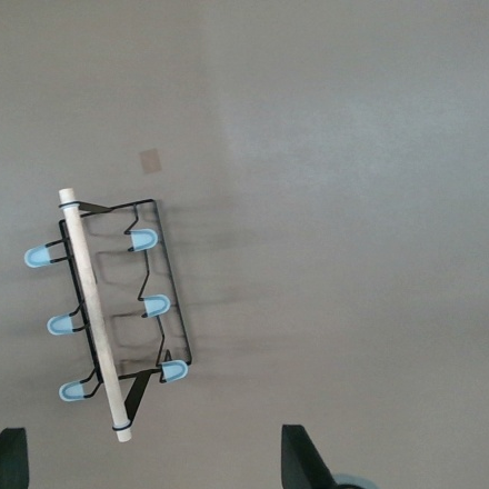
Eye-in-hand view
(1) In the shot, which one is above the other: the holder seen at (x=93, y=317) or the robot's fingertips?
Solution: the holder seen at (x=93, y=317)
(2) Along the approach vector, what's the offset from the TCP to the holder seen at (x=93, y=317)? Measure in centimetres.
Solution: 24.3
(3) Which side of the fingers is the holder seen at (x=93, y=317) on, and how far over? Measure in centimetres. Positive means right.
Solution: -7.5
